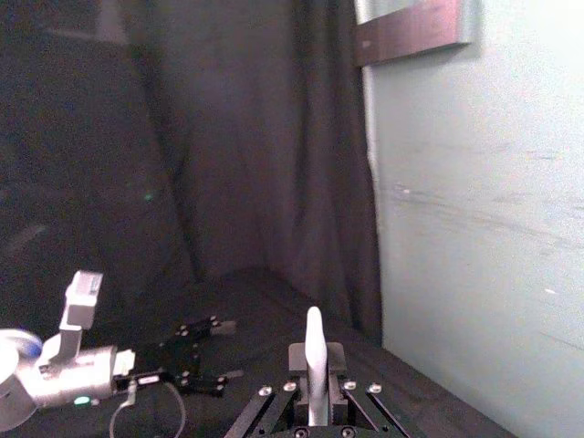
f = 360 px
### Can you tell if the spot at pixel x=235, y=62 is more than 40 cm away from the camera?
Yes.

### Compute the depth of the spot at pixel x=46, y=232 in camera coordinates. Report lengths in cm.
About 76.9 cm.

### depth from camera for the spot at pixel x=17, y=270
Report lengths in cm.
About 76.8 cm.

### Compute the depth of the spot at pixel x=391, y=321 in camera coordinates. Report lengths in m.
About 1.027 m.

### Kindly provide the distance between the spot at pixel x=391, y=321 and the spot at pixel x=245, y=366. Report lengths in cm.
About 56.2 cm.

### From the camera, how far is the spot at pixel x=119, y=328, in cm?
About 77.7 cm.

